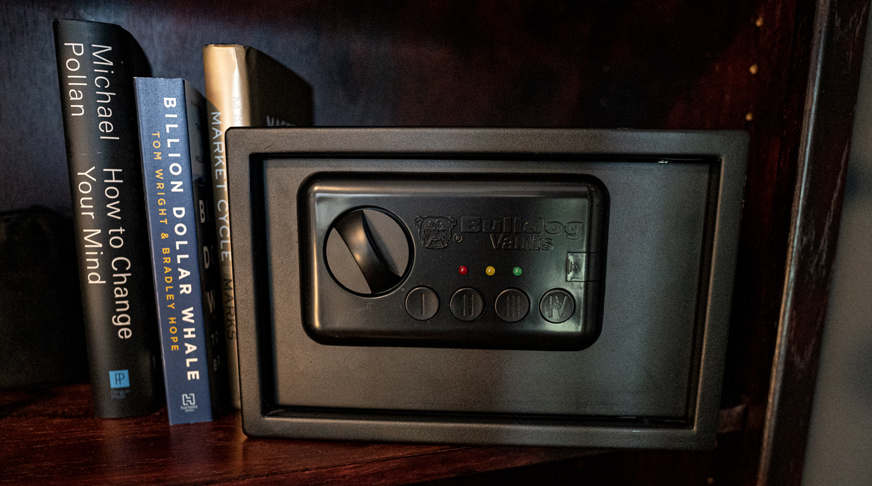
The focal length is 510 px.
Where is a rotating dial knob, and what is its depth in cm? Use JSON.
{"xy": [368, 252], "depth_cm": 29.8}
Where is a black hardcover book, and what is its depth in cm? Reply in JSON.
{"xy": [110, 212], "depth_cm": 32.0}
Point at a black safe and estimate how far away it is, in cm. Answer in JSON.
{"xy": [486, 282], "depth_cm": 30.4}
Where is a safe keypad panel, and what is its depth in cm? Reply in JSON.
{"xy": [453, 260], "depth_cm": 30.3}
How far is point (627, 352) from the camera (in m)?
0.30
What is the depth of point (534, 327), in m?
0.30
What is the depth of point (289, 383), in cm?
31.4
